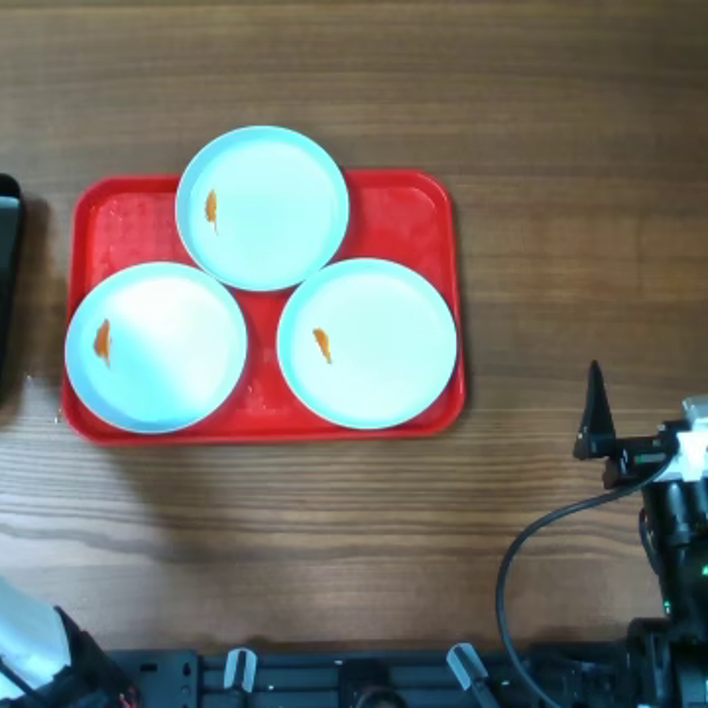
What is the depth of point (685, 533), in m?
0.669
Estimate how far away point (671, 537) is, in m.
0.674
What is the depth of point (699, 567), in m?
0.614
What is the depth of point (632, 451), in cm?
68.6
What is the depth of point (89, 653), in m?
0.699
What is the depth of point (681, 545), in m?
0.668
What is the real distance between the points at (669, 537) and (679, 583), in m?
0.033
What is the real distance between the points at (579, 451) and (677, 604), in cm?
13.7
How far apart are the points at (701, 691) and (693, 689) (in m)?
0.005
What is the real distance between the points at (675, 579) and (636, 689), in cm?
11.4
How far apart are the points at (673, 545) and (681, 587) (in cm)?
3.0
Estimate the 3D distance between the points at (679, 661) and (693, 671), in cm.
1.1
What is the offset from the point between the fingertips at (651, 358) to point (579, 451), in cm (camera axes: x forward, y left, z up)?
-1.5, 6.5, -7.5
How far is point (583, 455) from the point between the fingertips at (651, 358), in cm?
10.5
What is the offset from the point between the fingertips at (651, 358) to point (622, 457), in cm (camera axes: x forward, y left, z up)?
-6.1, 4.4, -7.5
